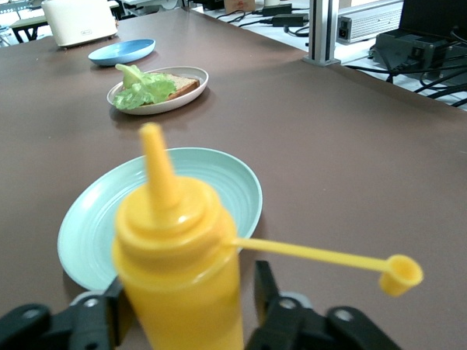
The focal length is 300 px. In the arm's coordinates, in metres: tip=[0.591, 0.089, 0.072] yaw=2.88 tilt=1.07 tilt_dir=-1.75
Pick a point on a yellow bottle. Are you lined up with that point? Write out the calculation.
Yellow bottle: pixel (175, 260)
Going straight down, the gripper lands at: (222, 339)
Offset right in the image ≈ 0.006 m, ignoring height (the point only appears left of the landing spot because of the viewpoint)
Offset up in the image ≈ -0.040 m, ignoring height (the point only appears above the landing spot because of the viewpoint)
Image right, in the arm's axes = (cos(yaw), sin(yaw)) = (cos(2.88), sin(2.88)) = (-0.966, 0.259)
Image up, in the arm's axes = (-sin(yaw), cos(yaw)) = (-0.259, -0.966)
Move = offset right · image right + offset up · image up = 0.006 · (-0.966, 0.259) + (-0.040) · (-0.259, -0.966) = (0.005, 0.040) m
Target = tip + move = (0.591, 0.089) + (0.005, 0.040) = (0.596, 0.129) m
Distance to move = √(0.005² + 0.040²) = 0.040 m
Lined up (within 0.02 m)? 0.040 ≥ 0.02, so no
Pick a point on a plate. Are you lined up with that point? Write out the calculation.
Plate: pixel (86, 235)
Going straight down, the gripper lands at: (222, 339)
Offset right in the image ≈ -0.130 m
Offset up in the image ≈ 0.103 m
Image right, in the arm's axes = (cos(yaw), sin(yaw)) = (cos(2.88), sin(2.88)) = (-0.966, 0.259)
Image up, in the arm's axes = (-sin(yaw), cos(yaw)) = (-0.259, -0.966)
Move = offset right · image right + offset up · image up = -0.130 · (-0.966, 0.259) + 0.103 · (-0.259, -0.966) = (0.099, -0.133) m
Target = tip + move = (0.591, 0.089) + (0.099, -0.133) = (0.690, -0.044) m
Distance to move = √(0.099² + (-0.133)²) = 0.166 m
Lined up (within 0.02 m)? 0.166 ≥ 0.02, so no
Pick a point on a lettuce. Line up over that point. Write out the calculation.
Lettuce: pixel (144, 88)
Going straight down, the gripper lands at: (222, 339)
Offset right in the image ≈ -0.119 m
Offset up in the image ≈ 0.407 m
Image right, in the arm's axes = (cos(yaw), sin(yaw)) = (cos(2.88), sin(2.88)) = (-0.966, 0.259)
Image up, in the arm's axes = (-sin(yaw), cos(yaw)) = (-0.259, -0.966)
Move = offset right · image right + offset up · image up = -0.119 · (-0.966, 0.259) + 0.407 · (-0.259, -0.966) = (0.010, -0.424) m
Target = tip + move = (0.591, 0.089) + (0.010, -0.424) = (0.601, -0.335) m
Distance to move = √(0.010² + (-0.424)²) = 0.424 m
Lined up already (within 0.02 m)? 0.424 ≥ 0.02, so no
